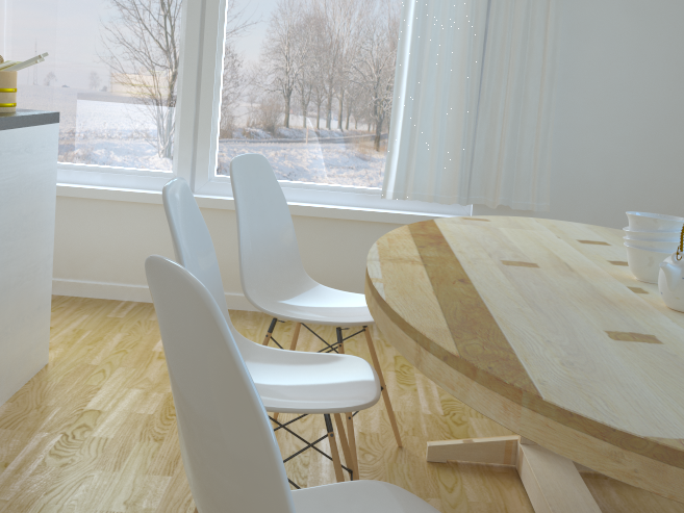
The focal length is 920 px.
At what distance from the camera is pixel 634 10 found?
4.25 meters

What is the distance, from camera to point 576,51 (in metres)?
4.28

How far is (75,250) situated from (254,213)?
195 centimetres

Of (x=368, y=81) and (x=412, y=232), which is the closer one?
(x=412, y=232)

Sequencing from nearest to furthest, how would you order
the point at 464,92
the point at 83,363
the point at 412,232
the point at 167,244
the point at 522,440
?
the point at 412,232 < the point at 522,440 < the point at 83,363 < the point at 464,92 < the point at 167,244

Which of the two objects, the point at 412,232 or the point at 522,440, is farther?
the point at 522,440

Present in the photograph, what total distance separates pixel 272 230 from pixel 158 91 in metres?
1.81

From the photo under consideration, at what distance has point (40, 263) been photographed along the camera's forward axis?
330 cm

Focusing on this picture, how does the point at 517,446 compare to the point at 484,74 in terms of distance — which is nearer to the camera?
the point at 517,446

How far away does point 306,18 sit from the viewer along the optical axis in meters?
4.36

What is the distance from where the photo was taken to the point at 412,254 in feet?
7.59

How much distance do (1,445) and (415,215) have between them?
7.39ft

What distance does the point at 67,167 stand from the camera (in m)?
4.49

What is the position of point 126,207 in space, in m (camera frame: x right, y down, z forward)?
(-1.04, -0.24, 4.44)

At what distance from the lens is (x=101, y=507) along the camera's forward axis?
2.43 m

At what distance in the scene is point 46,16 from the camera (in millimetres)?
4367

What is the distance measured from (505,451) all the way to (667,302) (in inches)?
43.5

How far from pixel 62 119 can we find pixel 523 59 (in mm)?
2229

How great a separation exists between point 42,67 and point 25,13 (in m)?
0.27

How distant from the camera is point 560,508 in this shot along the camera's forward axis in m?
2.43

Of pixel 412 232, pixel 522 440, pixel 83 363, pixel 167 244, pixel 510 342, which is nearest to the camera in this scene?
pixel 510 342

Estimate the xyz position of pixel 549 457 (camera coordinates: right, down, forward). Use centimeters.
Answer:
(61, 59, 276)

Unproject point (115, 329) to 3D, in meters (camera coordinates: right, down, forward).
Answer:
(-0.98, 0.31, 4.03)
